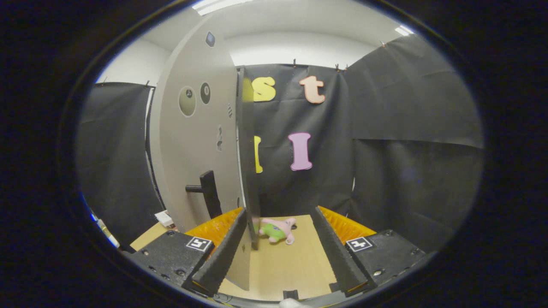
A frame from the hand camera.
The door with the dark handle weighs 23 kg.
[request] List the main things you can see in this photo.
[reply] Gripper jaws, grey door, black curtains, colourful letters, pink-and-green toy
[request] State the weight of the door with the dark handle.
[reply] The door weighs 23 kg.
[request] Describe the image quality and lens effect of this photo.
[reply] It is a slightly soft fisheye view with dark, rounded edges and fairly even indoor lighting.
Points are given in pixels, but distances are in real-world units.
[request] Between the point at x=340, y=171 and the point at x=389, y=163, how far is it?
[reply] 0.409 m.
[request] Quick check: how far is the plush toy at x=277, y=229 from the point at x=287, y=249?
[reply] 0.153 m.
[request] Would the plush toy at x=277, y=229 be more than 0.35 m from the camera in this shot? Answer yes or no.
[reply] Yes.
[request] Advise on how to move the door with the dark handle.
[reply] Grip the handle and swing it gently
